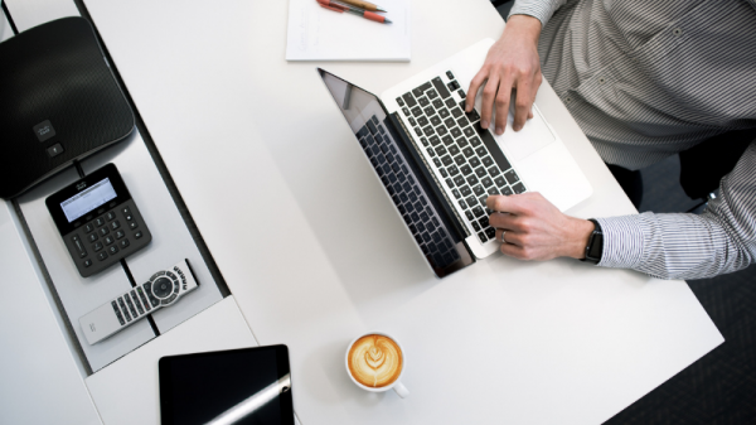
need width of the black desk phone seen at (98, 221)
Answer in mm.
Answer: 132 millimeters
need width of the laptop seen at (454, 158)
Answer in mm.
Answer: 322 millimeters
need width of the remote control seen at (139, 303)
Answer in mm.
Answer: 47 millimeters
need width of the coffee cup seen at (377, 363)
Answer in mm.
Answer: 86 millimeters
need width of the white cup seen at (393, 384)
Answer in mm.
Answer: 82 millimeters
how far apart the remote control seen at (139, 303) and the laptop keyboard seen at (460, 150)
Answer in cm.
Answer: 55.9 centimeters
